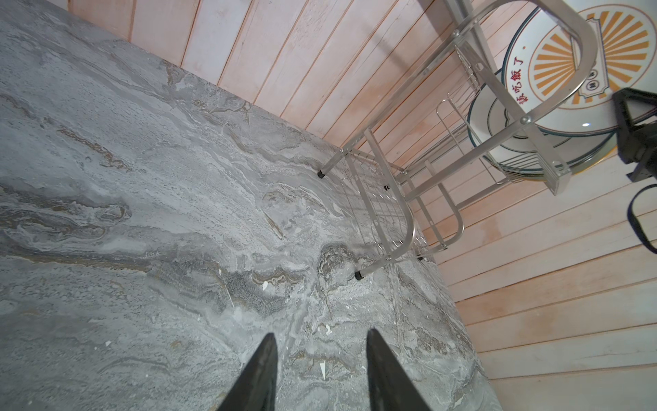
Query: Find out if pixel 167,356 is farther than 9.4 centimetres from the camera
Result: Yes.
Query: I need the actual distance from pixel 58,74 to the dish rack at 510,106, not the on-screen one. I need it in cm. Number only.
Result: 55
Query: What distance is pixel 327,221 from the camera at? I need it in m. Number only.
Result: 0.47
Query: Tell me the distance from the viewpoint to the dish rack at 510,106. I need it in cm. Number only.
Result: 29
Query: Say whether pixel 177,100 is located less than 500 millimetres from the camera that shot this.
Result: Yes.
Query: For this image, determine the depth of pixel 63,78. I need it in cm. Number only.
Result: 27
